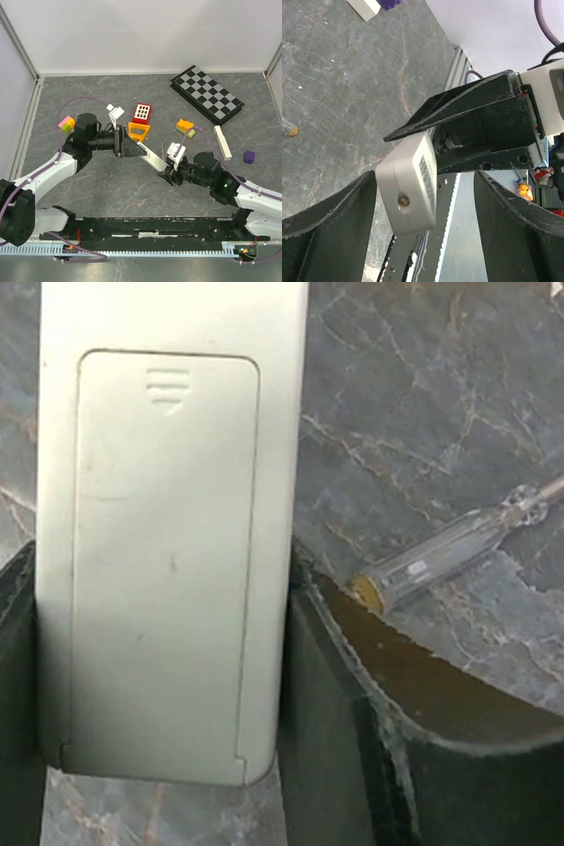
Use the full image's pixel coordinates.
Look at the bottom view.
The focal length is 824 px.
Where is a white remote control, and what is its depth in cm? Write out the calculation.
Location: (177, 286)
Endpoints: (42, 387), (300, 394)
Size in pixels = √((300 - 42)² + (394 - 387)²) = 258 px
Physical size ≈ 3.4 cm
Depth = focal length × physical size / size in pixels = 824 × 3.4 / 258 = 10.9 cm
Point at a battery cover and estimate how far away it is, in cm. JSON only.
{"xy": [164, 533], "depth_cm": 11.2}
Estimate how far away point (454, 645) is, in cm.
26.2
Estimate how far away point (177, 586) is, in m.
0.113
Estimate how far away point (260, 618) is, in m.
0.114
